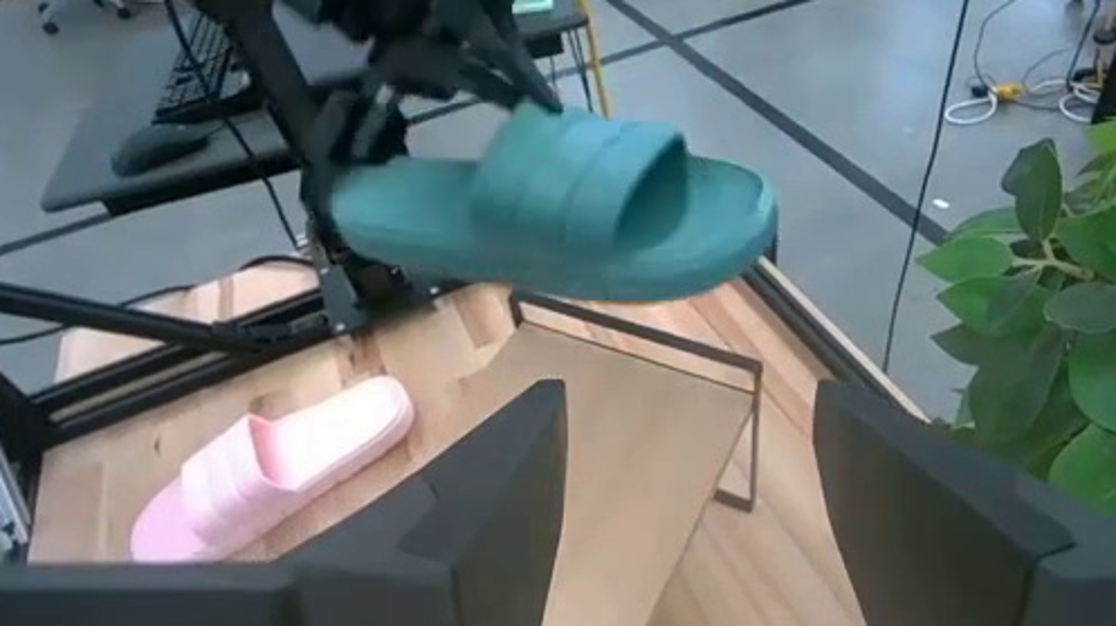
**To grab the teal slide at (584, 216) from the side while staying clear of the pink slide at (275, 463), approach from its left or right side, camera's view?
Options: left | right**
right

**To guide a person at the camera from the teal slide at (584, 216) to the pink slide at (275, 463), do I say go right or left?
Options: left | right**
left

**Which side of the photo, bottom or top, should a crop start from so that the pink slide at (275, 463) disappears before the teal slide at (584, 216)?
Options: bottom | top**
bottom

